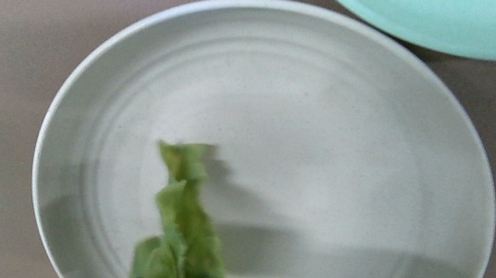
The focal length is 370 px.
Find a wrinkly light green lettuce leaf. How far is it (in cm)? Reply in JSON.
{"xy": [179, 266], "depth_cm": 14.1}
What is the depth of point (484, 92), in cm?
13.7
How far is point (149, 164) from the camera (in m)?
0.175
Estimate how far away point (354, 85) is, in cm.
13.9
